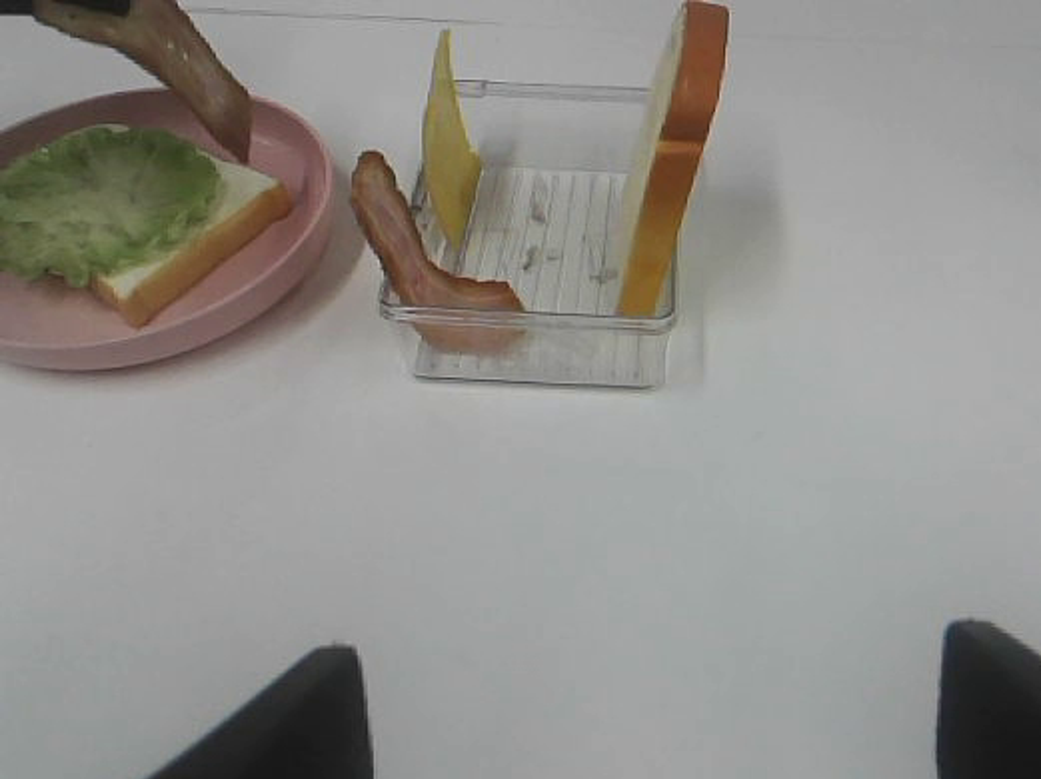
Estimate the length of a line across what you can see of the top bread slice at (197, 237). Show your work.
Actual size ≈ 10.6 cm
Edge pixels: (124, 315), (260, 172)
Size in pixels = √((260 − 124)² + (315 − 172)²) = 197 px
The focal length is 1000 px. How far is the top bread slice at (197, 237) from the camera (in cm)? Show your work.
Depth = focal length × actual size / size in pixels = 1000 × 10.6 / 197 = 53.8 cm
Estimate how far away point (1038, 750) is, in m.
0.095
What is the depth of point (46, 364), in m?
0.460
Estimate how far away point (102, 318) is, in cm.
49.2
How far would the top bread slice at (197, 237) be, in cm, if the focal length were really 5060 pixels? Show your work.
Depth = focal length × actual size / size in pixels = 5060 × 10.6 / 197 = 272.3 cm
